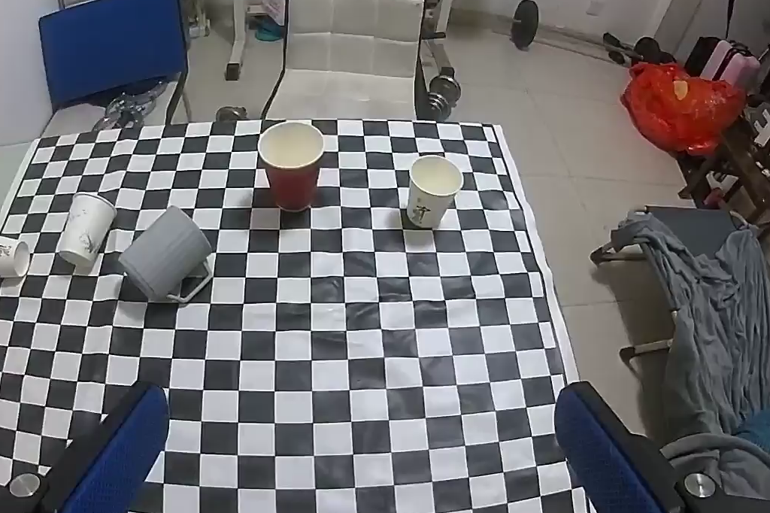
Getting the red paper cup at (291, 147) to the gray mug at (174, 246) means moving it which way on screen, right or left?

Left

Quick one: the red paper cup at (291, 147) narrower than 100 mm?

Yes

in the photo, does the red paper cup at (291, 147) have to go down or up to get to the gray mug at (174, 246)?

Down

